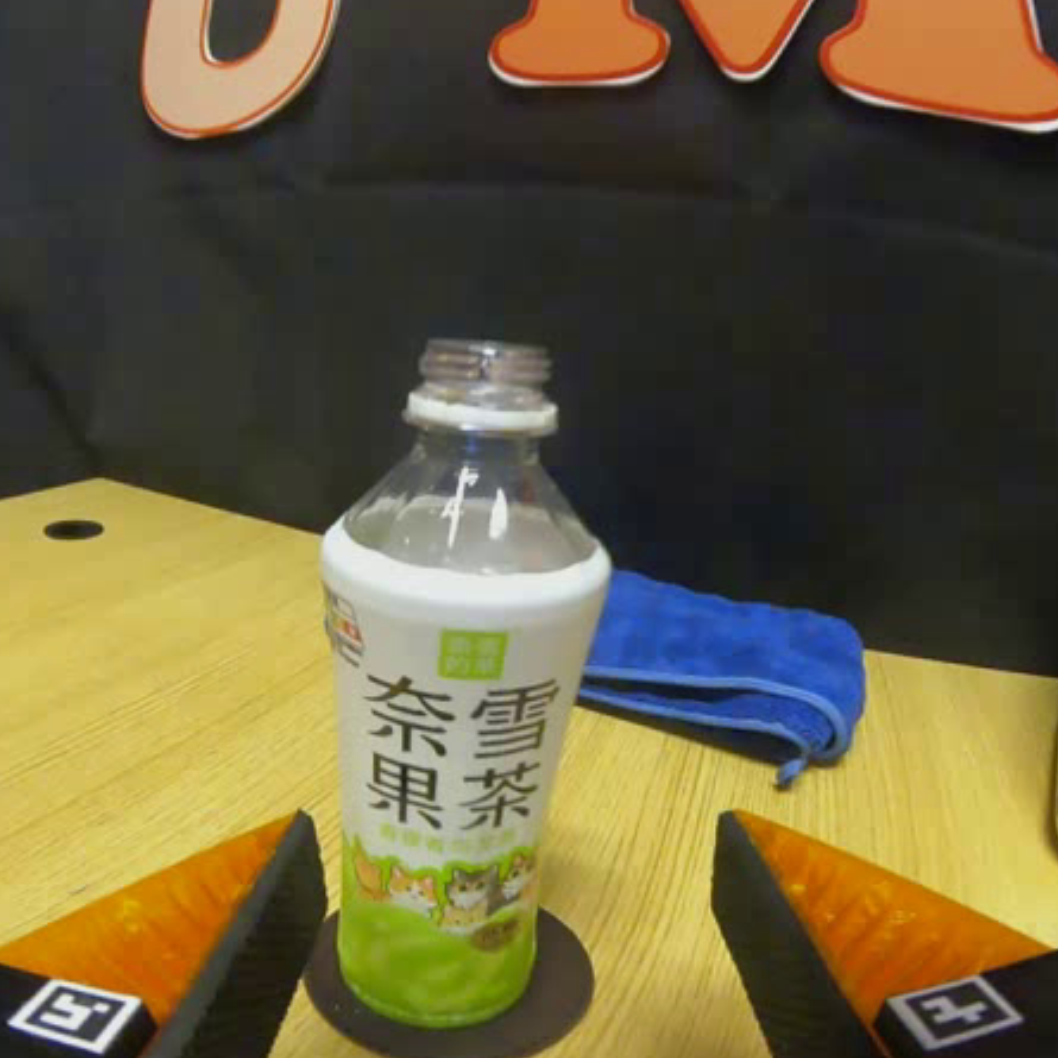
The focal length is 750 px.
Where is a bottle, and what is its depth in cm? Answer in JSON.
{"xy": [467, 564], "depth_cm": 11.2}
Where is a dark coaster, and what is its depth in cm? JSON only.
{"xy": [445, 1047], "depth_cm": 13.4}
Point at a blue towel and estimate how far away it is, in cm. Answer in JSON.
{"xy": [700, 659], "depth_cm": 29.7}
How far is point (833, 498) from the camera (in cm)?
34.7
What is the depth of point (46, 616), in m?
0.346
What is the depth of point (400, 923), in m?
0.130
